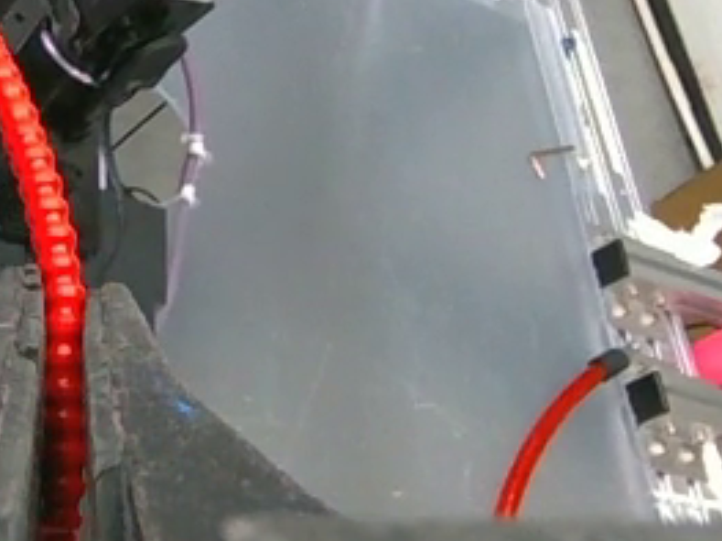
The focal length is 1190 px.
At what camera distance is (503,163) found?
944 mm

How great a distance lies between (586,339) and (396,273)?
170 mm

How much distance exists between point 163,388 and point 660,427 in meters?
0.823

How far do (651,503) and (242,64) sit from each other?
0.396 meters

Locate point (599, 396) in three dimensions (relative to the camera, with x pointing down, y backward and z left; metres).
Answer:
(0.083, -0.879, -0.155)

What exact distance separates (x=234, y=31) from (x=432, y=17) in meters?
0.220

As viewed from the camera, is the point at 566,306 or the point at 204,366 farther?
the point at 566,306

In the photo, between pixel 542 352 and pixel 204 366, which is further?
pixel 542 352

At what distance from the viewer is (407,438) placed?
2.431ft

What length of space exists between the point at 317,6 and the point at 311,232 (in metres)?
0.209

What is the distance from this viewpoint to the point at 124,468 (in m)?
0.084

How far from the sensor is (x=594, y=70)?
110.4 centimetres

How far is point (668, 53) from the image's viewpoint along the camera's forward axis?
9.720 feet

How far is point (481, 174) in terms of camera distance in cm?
91.8

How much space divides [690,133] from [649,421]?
209.4 centimetres

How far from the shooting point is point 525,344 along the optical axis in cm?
85.7

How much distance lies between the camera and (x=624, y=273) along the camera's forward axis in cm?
94.4

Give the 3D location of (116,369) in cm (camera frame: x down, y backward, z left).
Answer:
(0.9, -10.6, 2.2)

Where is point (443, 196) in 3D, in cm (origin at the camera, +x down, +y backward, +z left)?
(-5.4, -87.6, -5.4)

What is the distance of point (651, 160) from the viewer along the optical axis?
2.778 m
